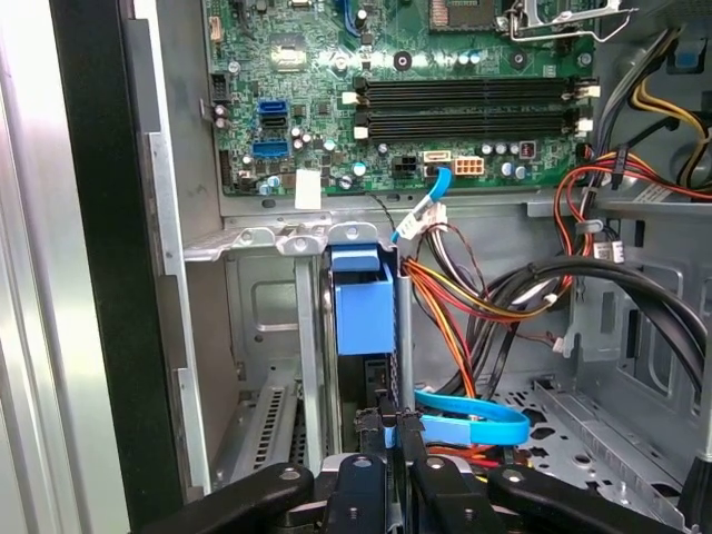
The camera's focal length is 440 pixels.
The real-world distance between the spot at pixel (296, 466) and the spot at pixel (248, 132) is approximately 22.2 cm.
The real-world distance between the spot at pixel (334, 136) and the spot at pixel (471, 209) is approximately 10.6 cm.
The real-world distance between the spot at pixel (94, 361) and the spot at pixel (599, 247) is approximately 35.4 cm.
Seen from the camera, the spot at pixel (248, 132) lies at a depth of 27.7 cm.
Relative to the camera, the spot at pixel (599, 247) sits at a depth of 27.5 cm.
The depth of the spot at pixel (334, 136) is 28.0 cm.
